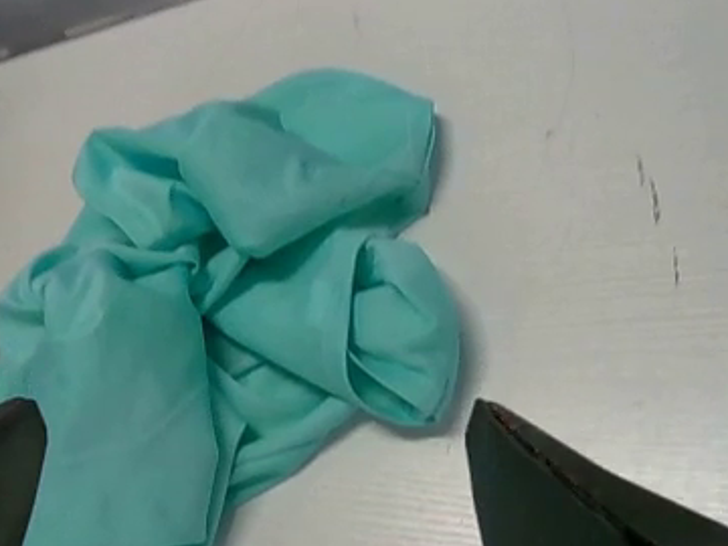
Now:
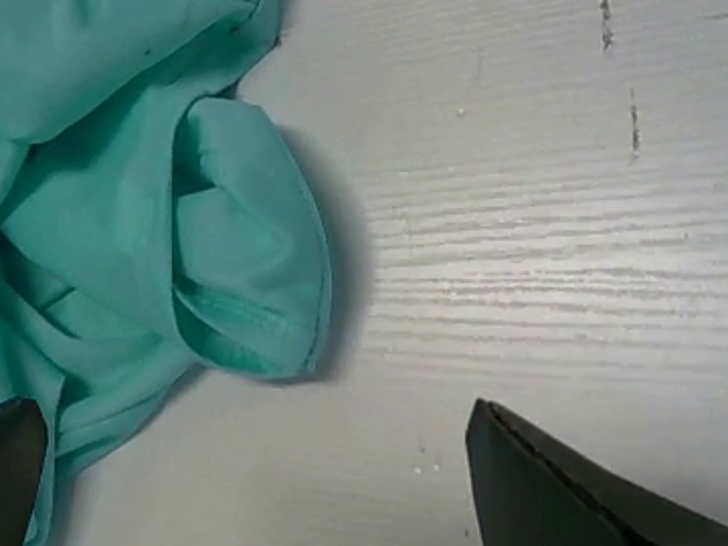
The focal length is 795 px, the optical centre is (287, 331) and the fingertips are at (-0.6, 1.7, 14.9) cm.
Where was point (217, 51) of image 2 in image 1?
[385, 213]
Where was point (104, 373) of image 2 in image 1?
[274, 423]
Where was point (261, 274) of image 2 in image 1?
[412, 340]
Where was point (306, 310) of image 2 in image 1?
[440, 371]
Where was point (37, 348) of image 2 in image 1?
[228, 400]
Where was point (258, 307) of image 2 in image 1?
[406, 366]
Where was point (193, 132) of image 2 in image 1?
[369, 254]
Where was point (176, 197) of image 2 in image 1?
[355, 291]
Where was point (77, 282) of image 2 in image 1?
[270, 353]
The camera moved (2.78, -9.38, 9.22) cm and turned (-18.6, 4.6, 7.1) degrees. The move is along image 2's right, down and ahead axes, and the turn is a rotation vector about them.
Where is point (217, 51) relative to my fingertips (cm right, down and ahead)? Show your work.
Match in image 1: (385, 213)
Lens distortion: small
Without the rotation = (385, 213) rotated by (18.6, -4.6, -7.1) degrees = (293, -81)
Shift in y = -81 − 51 = -132 px
Pixels from centre = -81 − 331 = -412 px
Depth = (focal length × move down − pixels from centre × move ahead) / shift = (795 × (-9.38) − (-412) × 9.22) / (-132) = (-7457.1 − (-3798.64)) / (-132) = -3658.46 / (-132) = 27.7 cm
Right of the camera = (x − centre x) × depth / focal length = (217 − 287) × 27.7 / 795 = -2.4 cm
Down from the camera = (y − centre y) × depth / focal length = (51 − 331) × 27.7 / 795 = -9.8 cm
Offset = (right, down, depth) − fingertips = (-2.4, -9.8, 27.7) − (-0.6, 1.7, 14.9) = (-1.8, -11.5, 12.8) cm
Is that point where the fingertips would close? no
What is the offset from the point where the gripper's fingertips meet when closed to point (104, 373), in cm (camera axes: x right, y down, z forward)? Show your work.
Match in image 1: (274, 423)
Lens distortion: small
Without the rotation = (274, 423) rotated by (18.6, -4.6, -7.1) degrees = (204, 167)
Shift in y = 167 − 373 = -206 px
Pixels from centre = 167 − 331 = -164 px
Depth = (focal length × move down − pixels from centre × move ahead) / shift = (795 × (-9.38) − (-164) × 9.22) / (-206) = (-7457.1 − (-1512.08)) / (-206) = -5945.02 / (-206) = 28.9 cm
Right of the camera = (x − centre x) × depth / focal length = (104 − 287) × 28.9 / 795 = -6.7 cm
Down from the camera = (y − centre y) × depth / focal length = (373 − 331) × 28.9 / 795 = 1.5 cm
Offset = (right, down, depth) − fingertips = (-6.7, 1.5, 28.9) − (-0.6, 1.7, 14.9) = (-6.1, -0.2, 14.0) cm
Is that point where the fingertips would close? no
